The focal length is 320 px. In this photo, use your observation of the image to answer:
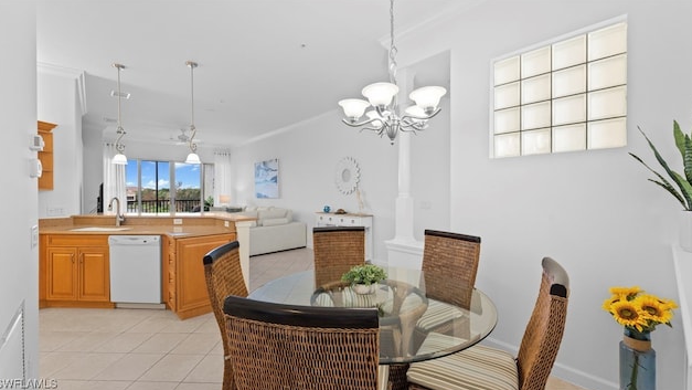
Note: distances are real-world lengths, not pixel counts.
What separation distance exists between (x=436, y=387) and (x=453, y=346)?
256 millimetres

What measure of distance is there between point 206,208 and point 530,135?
9.77m

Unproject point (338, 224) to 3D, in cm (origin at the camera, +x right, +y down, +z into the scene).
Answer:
(-14, 55, 594)

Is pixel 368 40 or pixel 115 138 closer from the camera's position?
pixel 368 40

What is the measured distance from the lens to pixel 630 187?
1880 mm

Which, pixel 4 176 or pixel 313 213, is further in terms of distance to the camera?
pixel 313 213

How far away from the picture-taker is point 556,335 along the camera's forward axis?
113 centimetres

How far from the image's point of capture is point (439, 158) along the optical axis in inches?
193

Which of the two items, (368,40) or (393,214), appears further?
(393,214)

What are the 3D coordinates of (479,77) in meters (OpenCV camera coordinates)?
(1.08, -0.95, 2.62)

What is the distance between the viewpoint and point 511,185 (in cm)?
243

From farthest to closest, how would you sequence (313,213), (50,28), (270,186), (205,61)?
(270,186) > (313,213) > (205,61) > (50,28)

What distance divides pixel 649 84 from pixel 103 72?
5.45 m

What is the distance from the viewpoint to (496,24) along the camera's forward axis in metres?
2.50

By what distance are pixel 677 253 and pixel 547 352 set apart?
103cm

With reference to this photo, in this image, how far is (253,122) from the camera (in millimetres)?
7209

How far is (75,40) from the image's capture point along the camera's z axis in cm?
324

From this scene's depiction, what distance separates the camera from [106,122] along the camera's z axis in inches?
282

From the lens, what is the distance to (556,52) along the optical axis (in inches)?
87.4

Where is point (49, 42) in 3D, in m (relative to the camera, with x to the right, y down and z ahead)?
(-3.01, -1.55, 3.27)

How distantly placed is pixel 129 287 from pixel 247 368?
334 centimetres

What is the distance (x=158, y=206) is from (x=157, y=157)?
1.45m

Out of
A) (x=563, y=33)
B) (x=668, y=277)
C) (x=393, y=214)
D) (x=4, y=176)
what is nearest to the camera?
(x=4, y=176)
